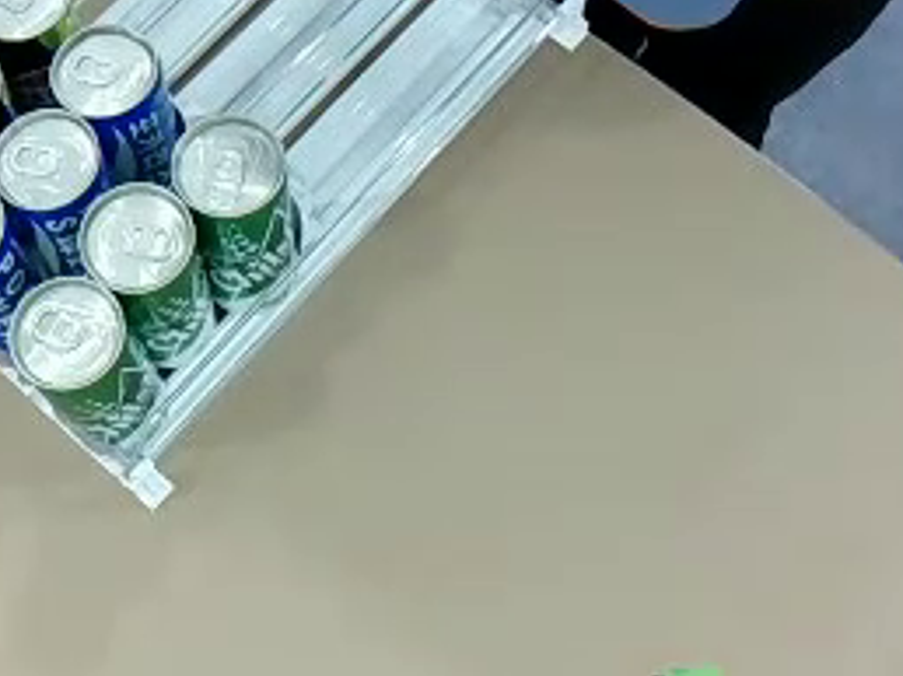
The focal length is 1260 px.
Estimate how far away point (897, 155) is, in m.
1.638
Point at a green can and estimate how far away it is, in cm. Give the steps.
Pixel: (138, 239)
Endpoints: (117, 296), (194, 242)
Apparent span = √((194 - 117)² + (296 - 242)²) = 94 px
Actual span ≈ 4.2 cm
Distance = focal length · actual span / apparent span = 1260 · 4.2 / 94 = 56.3 cm
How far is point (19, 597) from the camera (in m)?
0.648
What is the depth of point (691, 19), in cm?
47.6
